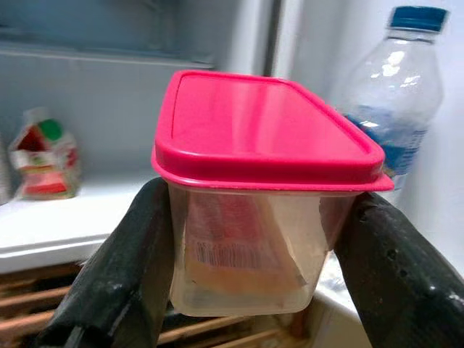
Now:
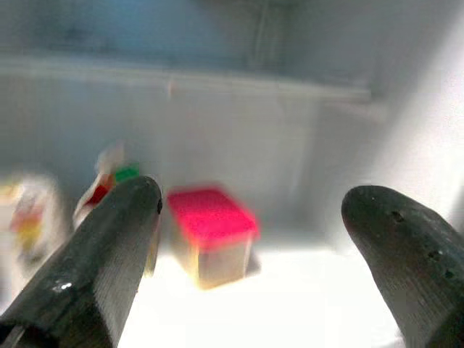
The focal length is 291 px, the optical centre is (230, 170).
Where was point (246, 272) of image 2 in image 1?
hidden
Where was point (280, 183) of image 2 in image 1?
hidden
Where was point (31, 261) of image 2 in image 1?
out of view
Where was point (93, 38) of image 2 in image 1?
[14, 26]
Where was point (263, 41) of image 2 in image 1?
[159, 31]
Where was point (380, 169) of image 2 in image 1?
hidden
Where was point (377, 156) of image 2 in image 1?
hidden
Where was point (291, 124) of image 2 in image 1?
hidden
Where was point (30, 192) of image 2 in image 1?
out of view
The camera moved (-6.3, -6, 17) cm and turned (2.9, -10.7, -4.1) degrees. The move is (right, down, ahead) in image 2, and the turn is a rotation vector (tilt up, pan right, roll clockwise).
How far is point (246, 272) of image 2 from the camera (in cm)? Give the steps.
Same point in image 1: hidden, so can't triangulate
Depth: about 29.6 cm
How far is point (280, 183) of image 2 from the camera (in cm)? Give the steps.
Same point in image 1: hidden, so can't triangulate
Depth: about 38.5 cm
